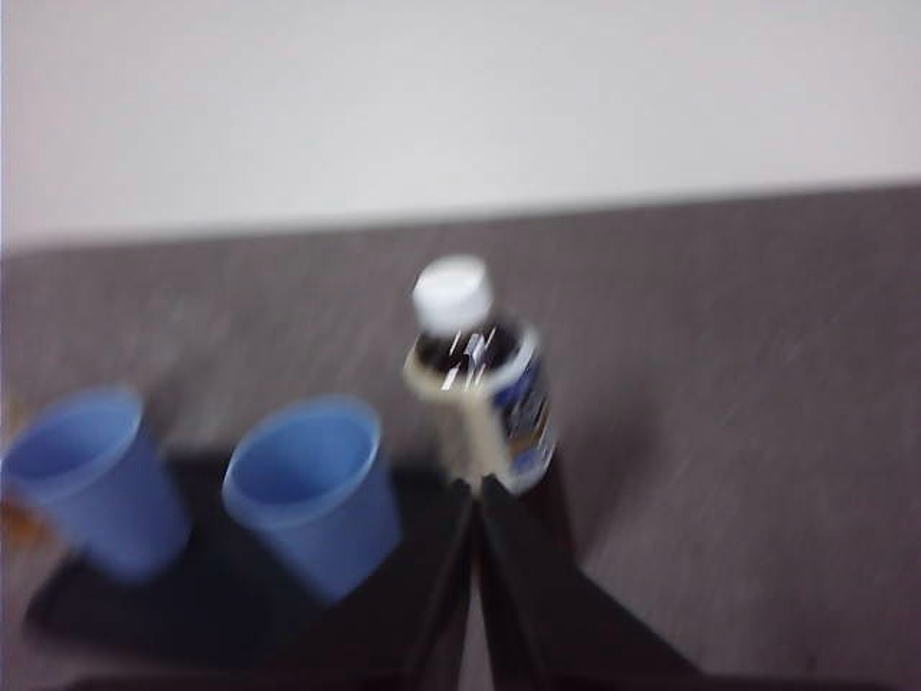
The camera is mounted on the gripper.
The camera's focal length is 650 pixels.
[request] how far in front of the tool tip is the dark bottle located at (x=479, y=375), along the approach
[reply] roughly 14 centimeters
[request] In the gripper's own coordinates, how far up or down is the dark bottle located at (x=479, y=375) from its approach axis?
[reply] 4 centimeters down
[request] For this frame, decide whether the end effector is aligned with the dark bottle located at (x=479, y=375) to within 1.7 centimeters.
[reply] no
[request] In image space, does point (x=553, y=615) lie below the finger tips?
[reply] yes
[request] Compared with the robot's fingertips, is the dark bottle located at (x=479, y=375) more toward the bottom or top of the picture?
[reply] top
